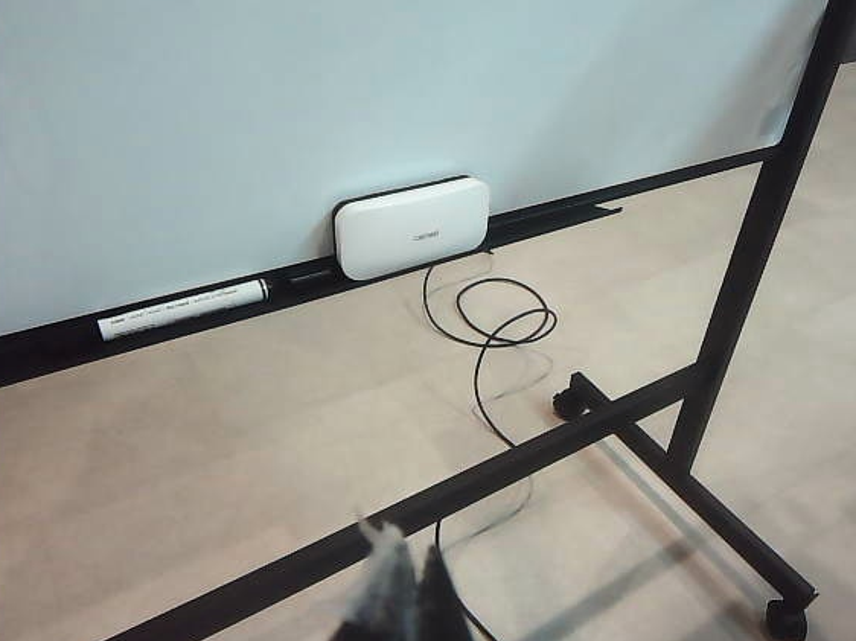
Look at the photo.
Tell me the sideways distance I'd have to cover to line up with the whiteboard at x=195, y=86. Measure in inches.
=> left: 7 inches
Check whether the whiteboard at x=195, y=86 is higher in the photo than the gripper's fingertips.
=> yes
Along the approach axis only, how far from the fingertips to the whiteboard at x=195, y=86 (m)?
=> 0.36 metres
